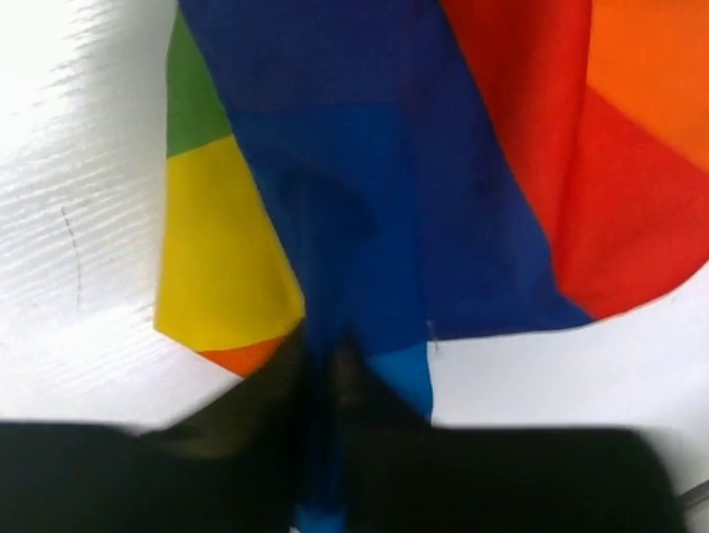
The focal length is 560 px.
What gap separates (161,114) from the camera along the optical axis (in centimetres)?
17.7

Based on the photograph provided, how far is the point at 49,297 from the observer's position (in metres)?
0.190

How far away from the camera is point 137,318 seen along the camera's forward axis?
0.203 m

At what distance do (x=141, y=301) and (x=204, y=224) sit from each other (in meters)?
0.038

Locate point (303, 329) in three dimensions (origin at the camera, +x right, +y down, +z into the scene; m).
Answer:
(-0.012, 0.015, 0.132)

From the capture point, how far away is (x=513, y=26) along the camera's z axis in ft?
0.603

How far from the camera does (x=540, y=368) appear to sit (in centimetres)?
27.7

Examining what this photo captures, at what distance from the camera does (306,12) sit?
0.165 metres

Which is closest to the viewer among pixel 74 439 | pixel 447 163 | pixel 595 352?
pixel 74 439

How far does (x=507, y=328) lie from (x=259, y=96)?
14.9 centimetres

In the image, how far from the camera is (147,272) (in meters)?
0.197

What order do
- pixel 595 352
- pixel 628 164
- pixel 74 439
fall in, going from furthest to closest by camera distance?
1. pixel 595 352
2. pixel 628 164
3. pixel 74 439

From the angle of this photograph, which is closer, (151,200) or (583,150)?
(151,200)

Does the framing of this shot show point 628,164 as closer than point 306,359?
No

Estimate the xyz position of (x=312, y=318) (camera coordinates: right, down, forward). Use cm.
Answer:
(-1.0, 1.3, 13.8)

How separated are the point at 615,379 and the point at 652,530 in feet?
0.976

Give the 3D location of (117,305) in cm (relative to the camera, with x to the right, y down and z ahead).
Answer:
(-8.4, 1.4, 19.8)

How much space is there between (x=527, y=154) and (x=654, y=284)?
110 mm

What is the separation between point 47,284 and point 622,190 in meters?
0.225

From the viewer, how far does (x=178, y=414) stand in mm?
224

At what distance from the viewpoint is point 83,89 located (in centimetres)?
16.7

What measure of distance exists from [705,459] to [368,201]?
32.2cm

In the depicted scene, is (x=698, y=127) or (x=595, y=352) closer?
(x=698, y=127)
